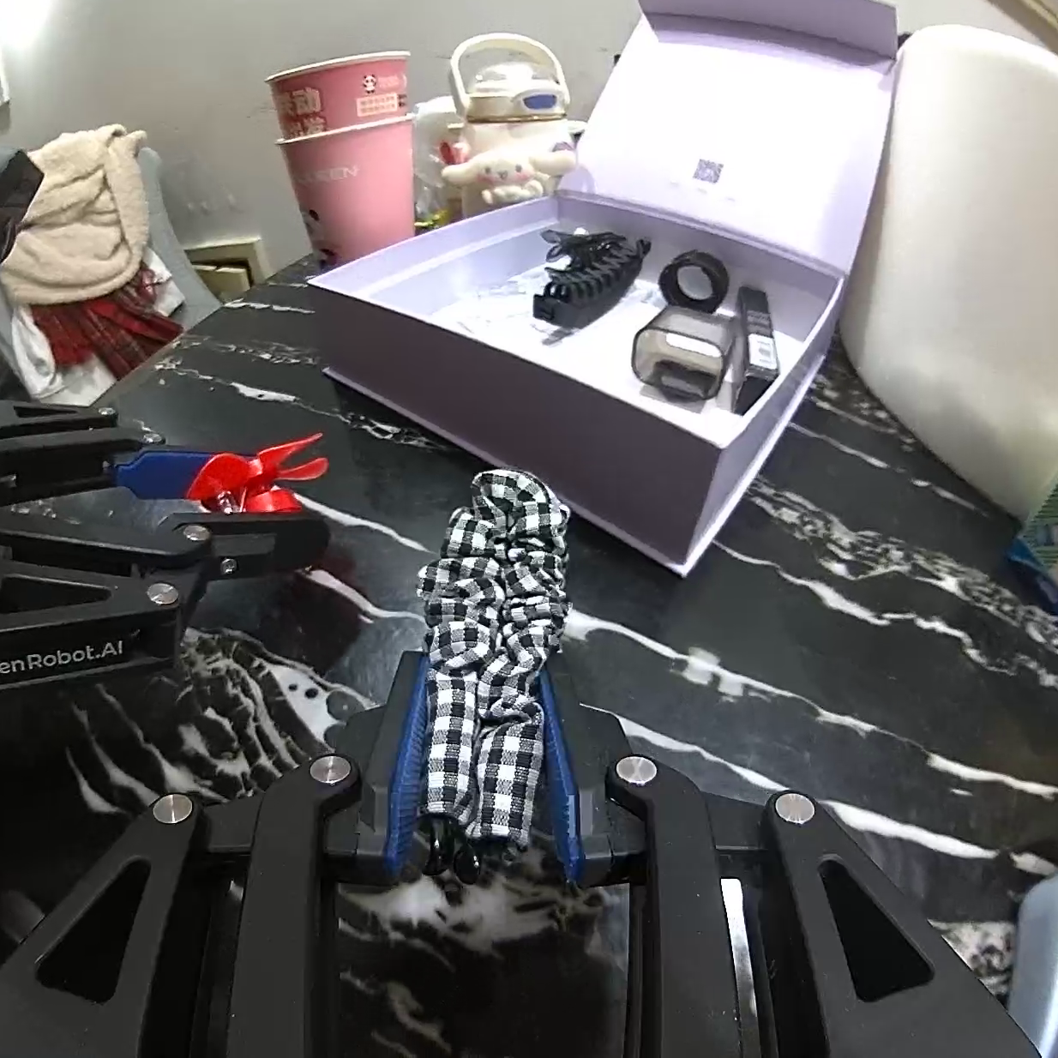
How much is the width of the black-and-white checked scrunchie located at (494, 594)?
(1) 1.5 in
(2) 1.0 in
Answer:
2
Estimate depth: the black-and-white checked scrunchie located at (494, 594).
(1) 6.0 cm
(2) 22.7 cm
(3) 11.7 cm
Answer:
3
